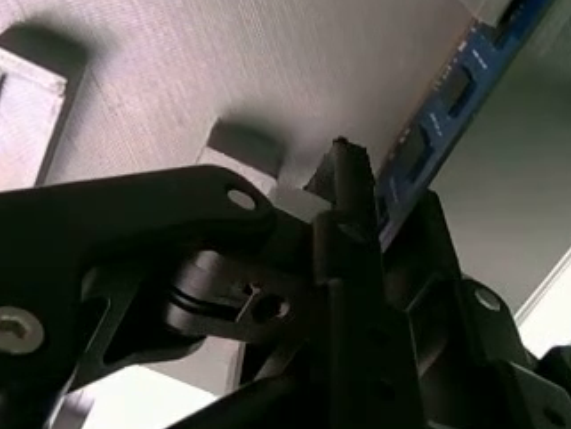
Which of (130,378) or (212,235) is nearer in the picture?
(212,235)

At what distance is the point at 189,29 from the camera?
0.492 ft

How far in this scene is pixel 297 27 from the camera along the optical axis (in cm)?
14.9

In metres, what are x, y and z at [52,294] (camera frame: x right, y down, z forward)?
(-0.026, 0.009, 0.081)

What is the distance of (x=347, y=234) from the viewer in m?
0.117

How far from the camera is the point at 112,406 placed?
0.212m

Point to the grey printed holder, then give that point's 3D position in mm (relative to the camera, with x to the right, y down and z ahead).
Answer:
[13, 125], at (-57, -19, 152)

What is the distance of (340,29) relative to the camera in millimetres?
148

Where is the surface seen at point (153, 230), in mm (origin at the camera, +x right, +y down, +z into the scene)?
(-18, 2, 99)

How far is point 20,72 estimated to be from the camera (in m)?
0.144

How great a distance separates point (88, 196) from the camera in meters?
0.100

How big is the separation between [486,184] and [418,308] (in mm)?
50

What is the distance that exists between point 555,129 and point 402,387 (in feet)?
0.306

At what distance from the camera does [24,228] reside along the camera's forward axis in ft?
0.293

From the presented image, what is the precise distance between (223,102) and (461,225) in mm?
63

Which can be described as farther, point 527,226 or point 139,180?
point 527,226

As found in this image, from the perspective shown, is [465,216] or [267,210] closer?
[267,210]

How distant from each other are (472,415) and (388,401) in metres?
0.023
